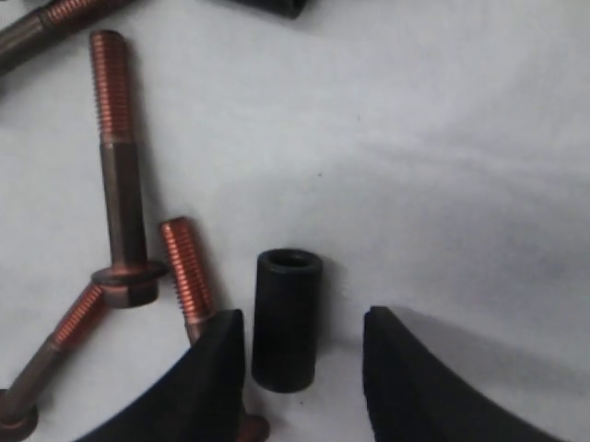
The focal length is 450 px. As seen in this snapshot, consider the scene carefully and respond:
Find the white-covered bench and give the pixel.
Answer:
(442, 139)

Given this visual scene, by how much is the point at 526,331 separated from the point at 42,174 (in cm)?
13.9

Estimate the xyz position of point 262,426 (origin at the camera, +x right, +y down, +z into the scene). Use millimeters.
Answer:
(-10, 64, 128)

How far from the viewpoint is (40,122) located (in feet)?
0.421

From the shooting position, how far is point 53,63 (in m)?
0.122

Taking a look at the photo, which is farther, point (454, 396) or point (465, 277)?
point (465, 277)

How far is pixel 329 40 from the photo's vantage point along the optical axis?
0.106 meters

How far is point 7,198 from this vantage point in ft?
0.447

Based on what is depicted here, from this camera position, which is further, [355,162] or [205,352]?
[355,162]

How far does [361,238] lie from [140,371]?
0.263ft

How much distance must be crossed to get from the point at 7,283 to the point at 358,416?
0.376ft

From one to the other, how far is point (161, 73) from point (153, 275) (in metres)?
0.053

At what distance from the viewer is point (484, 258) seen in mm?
111

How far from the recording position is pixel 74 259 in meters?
0.137

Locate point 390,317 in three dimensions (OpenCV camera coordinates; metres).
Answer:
(0.020, 0.026, 0.102)

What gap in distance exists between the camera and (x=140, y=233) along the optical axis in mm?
121

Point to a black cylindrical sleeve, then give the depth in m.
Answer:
[287,318], 0.108 m

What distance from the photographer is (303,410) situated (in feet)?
0.426

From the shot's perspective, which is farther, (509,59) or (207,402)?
(509,59)
